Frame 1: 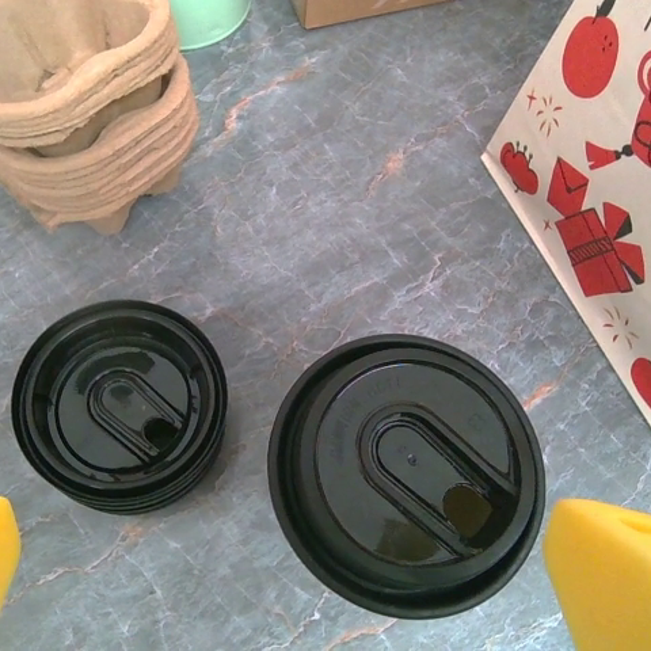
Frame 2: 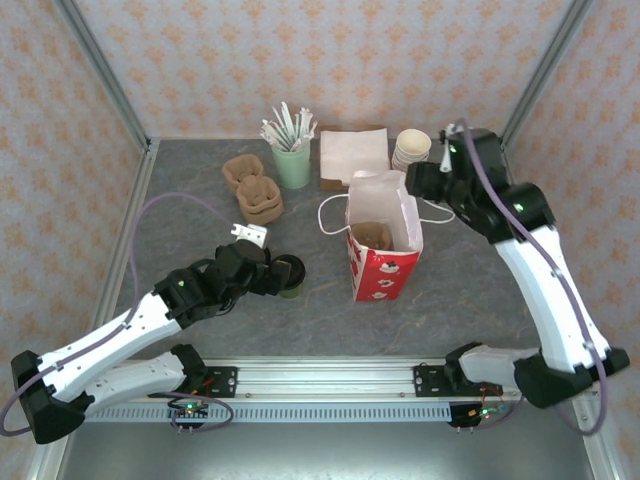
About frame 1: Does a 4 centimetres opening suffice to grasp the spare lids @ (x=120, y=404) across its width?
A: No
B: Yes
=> A
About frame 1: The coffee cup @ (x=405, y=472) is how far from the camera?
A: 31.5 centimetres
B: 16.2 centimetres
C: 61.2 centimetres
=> B
